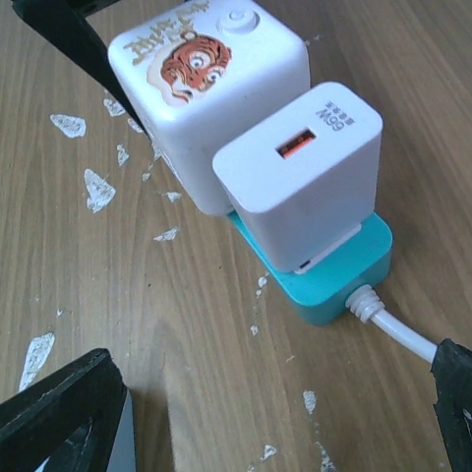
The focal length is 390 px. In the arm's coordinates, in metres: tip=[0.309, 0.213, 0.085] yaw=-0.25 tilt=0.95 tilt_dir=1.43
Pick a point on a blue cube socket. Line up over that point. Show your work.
Blue cube socket: at (319, 292)
Going straight down, the gripper lands at: (303, 397)
Gap right in the image ≈ 0.010 m
Gap up in the image ≈ 0.034 m
Image right, in the arm's axes = (cos(yaw), sin(yaw)) = (cos(-0.25), sin(-0.25)) = (0.969, -0.247)
Image up, in the arm's axes = (-sin(yaw), cos(yaw)) = (0.247, 0.969)
Move = gap right × image right + gap up × image up = 0.010 × (0.969, -0.247) + 0.034 × (0.247, 0.969) = (0.018, 0.030) m
Target = tip + move = (0.309, 0.213) + (0.018, 0.030) = (0.327, 0.243) m
Distance to move = √(0.018² + 0.030²) = 0.035 m
Lined up before the move (within 0.02 m)? 0.035 ≥ 0.02, so no
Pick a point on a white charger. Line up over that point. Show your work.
White charger: at (297, 176)
Going straight down, the gripper lands at: (303, 397)
Gap right in the image ≈ 0.008 m
Gap up in the image ≈ 0.049 m
Image right, in the arm's axes = (cos(yaw), sin(yaw)) = (cos(-0.25), sin(-0.25)) = (0.969, -0.247)
Image up, in the arm's axes = (-sin(yaw), cos(yaw)) = (0.247, 0.969)
Move = gap right × image right + gap up × image up = 0.008 × (0.969, -0.247) + 0.049 × (0.247, 0.969) = (0.020, 0.046) m
Target = tip + move = (0.309, 0.213) + (0.020, 0.046) = (0.329, 0.259) m
Distance to move = √(0.020² + 0.046²) = 0.050 m
Lined up before the move (within 0.02 m)? 0.050 ≥ 0.02, so no
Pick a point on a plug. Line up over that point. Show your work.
Plug: at (203, 73)
Going straight down, the gripper lands at: (303, 397)
Gap right in the image ≈ -0.020 m
Gap up in the image ≈ 0.085 m
Image right, in the arm's axes = (cos(yaw), sin(yaw)) = (cos(-0.25), sin(-0.25)) = (0.969, -0.247)
Image up, in the arm's axes = (-sin(yaw), cos(yaw)) = (0.247, 0.969)
Move = gap right × image right + gap up × image up = -0.020 × (0.969, -0.247) + 0.085 × (0.247, 0.969) = (0.002, 0.087) m
Target = tip + move = (0.309, 0.213) + (0.002, 0.087) = (0.311, 0.300) m
Distance to move = √(0.002² + 0.087²) = 0.087 m
Lined up before the move (within 0.02 m)? 0.087 ≥ 0.02, so no
